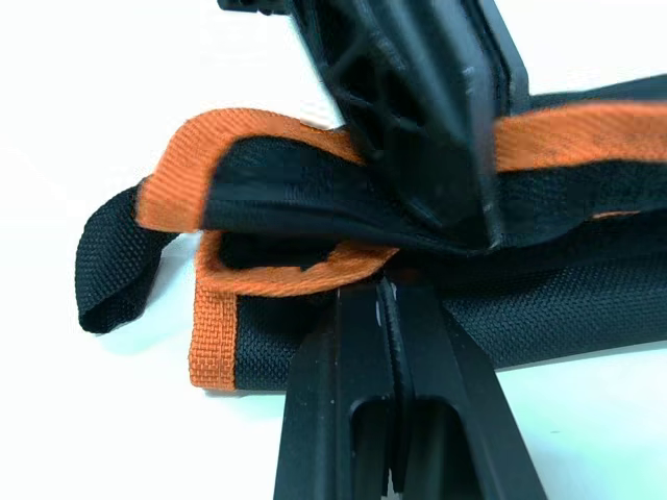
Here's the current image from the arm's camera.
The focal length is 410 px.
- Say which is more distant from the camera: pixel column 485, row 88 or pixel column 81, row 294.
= pixel column 81, row 294
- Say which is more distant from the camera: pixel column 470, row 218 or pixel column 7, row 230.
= pixel column 7, row 230
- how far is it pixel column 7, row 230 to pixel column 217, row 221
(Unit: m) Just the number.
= 0.094
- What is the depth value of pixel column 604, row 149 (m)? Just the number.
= 0.063
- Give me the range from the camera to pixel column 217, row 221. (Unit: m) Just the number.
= 0.071
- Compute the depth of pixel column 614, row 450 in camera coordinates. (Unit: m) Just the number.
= 0.080
